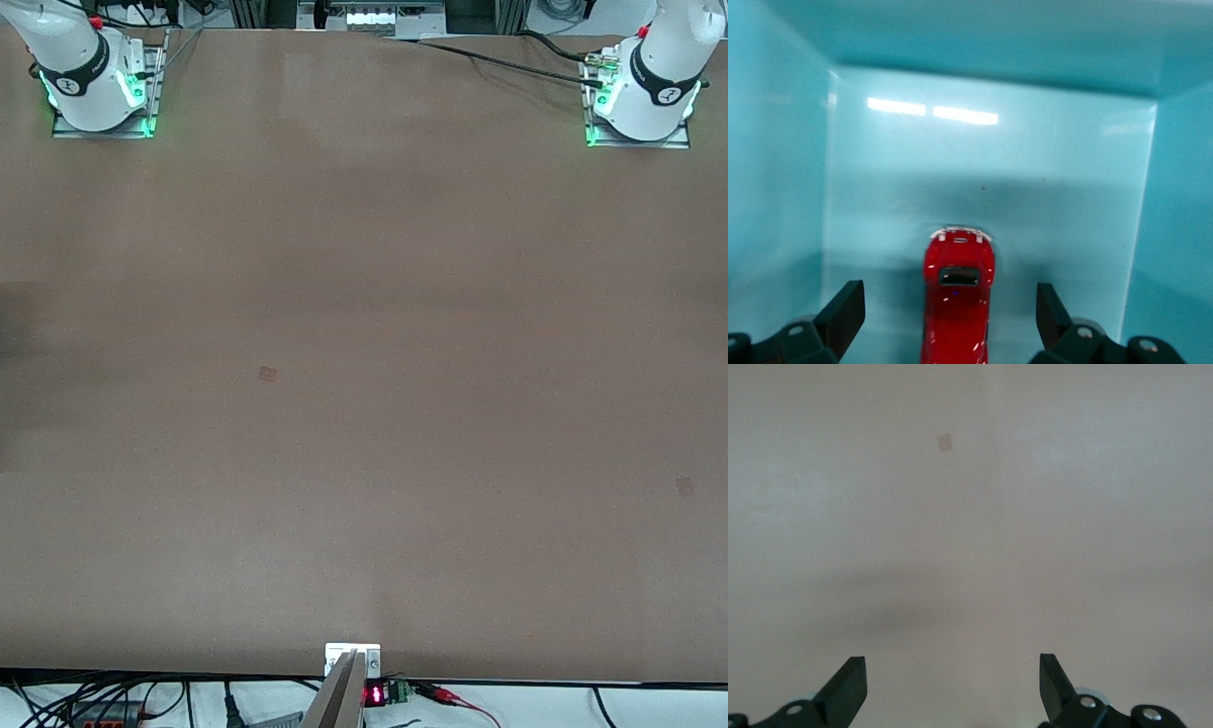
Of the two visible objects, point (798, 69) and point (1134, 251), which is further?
point (1134, 251)

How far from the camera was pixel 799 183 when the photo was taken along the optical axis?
169 mm

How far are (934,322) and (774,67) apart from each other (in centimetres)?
16.1

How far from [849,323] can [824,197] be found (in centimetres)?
9.6

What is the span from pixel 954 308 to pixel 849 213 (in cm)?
9.5

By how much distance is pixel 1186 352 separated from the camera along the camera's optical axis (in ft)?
0.53

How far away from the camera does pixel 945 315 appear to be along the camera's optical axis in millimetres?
174

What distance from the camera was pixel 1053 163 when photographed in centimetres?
20.1

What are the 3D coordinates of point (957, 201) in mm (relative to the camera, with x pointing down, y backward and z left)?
(12, -201, 10)

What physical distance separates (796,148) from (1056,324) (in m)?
0.16

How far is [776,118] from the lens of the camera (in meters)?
0.14

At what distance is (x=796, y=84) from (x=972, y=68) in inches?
3.86

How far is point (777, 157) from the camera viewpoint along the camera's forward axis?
149 mm

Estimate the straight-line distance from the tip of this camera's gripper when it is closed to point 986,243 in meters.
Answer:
0.04

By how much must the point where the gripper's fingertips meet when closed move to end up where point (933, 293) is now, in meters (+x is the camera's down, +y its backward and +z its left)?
(0.006, -0.011, 0.012)

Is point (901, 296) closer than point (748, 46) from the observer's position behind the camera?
No

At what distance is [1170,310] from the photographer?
175mm

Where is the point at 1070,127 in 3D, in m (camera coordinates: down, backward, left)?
(-0.037, -0.198, -0.066)

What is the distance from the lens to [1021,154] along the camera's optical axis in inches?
7.83

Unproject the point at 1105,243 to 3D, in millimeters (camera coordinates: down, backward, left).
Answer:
(43, -208, -95)

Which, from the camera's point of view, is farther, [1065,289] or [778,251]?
[1065,289]

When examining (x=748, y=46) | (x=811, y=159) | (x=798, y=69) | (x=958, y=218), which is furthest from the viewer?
(x=958, y=218)

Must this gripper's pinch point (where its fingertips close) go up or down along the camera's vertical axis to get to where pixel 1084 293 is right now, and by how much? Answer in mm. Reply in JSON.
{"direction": "down", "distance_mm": 21}

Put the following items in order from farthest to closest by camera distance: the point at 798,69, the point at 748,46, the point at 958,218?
the point at 958,218 > the point at 798,69 > the point at 748,46

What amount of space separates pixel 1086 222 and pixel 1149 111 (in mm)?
87

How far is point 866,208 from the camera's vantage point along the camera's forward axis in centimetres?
20.0

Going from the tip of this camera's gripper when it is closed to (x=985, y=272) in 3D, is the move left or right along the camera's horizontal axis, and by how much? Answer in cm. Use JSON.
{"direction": "right", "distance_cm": 1.9}
